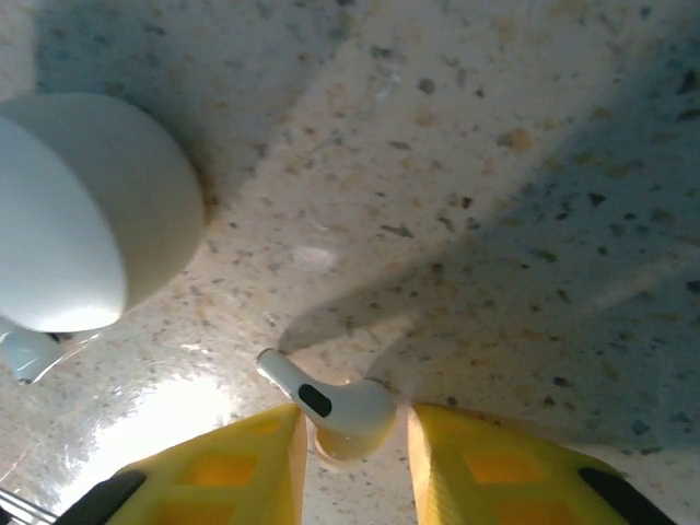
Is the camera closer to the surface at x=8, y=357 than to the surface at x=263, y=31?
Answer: no
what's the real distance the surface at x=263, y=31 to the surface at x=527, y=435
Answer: 0.078 m
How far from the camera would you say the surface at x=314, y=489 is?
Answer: 0.124 m
